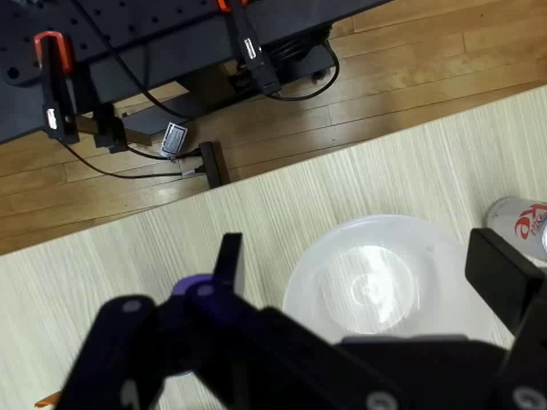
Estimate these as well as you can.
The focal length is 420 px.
The direct distance between the surface at (x=41, y=139) and the surface at (x=388, y=263) works out to 113 centimeters.
The surface at (x=314, y=162) sits 47 centimeters from the camera.
By my estimate, the surface at (x=315, y=203) is 47 centimeters from the camera.
Comparing how far the surface at (x=108, y=70) and the surface at (x=41, y=139) are from the camera, the farther is the surface at (x=41, y=139).
Measured from the camera, the surface at (x=52, y=372) is 50 centimeters away.
The surface at (x=383, y=162) sits 47 centimeters from the camera.
The estimated depth of the surface at (x=388, y=263) from the camera is 48 centimeters.
